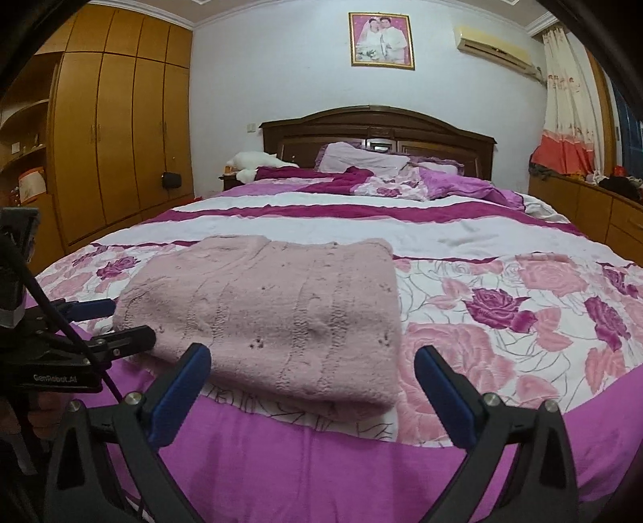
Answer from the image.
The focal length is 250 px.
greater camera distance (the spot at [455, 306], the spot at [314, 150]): the spot at [314, 150]
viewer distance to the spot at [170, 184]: 2.03 m
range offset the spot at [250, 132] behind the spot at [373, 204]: 1.36 m
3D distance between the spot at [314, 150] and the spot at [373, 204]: 1.46 m
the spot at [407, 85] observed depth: 1.52 m
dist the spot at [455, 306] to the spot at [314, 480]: 0.21 m
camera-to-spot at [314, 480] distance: 0.10 m
